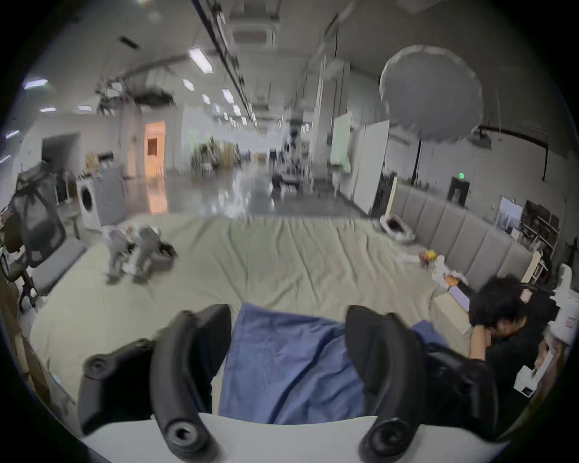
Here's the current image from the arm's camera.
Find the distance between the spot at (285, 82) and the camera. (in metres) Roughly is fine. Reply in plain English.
Measured from the camera, the spot at (285, 82) is 5.53 m away.
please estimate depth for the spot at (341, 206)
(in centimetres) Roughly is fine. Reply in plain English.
The range from the camera to the spot at (341, 206) is 341 cm.
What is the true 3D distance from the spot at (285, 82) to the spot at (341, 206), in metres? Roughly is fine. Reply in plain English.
A string stretched from the spot at (285, 82) to the spot at (341, 206) would measure 6.42 m.
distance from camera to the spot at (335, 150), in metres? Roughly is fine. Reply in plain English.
The spot at (335, 150) is at a depth of 4.10 m.
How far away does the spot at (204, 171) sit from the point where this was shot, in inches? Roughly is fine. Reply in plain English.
From where the picture was taken, the spot at (204, 171) is about 200 in away.
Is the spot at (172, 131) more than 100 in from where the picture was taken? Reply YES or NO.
YES
